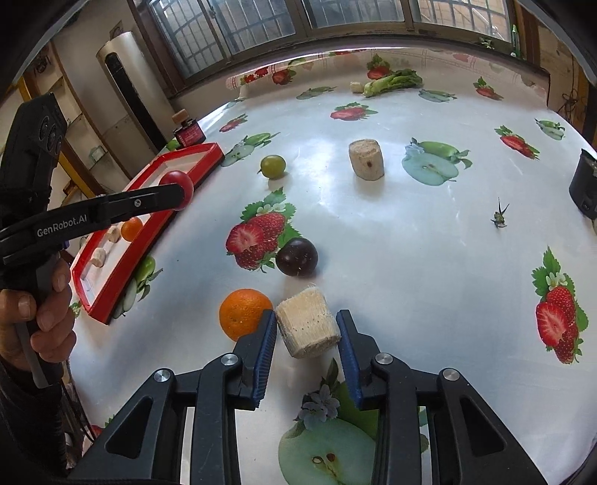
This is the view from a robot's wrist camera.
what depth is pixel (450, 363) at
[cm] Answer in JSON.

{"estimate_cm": 10.3}

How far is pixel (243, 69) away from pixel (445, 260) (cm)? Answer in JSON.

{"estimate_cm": 172.2}

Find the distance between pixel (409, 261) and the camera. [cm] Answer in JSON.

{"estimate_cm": 14.7}

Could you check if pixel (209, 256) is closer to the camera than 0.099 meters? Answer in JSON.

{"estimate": false}

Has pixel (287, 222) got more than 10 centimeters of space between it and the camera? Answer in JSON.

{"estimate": true}

